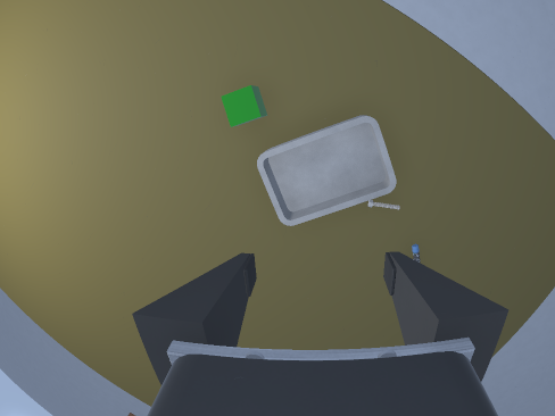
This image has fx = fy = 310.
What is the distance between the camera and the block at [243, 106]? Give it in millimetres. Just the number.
373
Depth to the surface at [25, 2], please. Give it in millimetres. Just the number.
408
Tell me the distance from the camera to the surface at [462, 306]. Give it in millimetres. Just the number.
77
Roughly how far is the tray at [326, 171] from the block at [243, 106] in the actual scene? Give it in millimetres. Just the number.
141
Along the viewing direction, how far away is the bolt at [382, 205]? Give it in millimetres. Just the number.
419
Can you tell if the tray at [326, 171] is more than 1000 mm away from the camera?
No
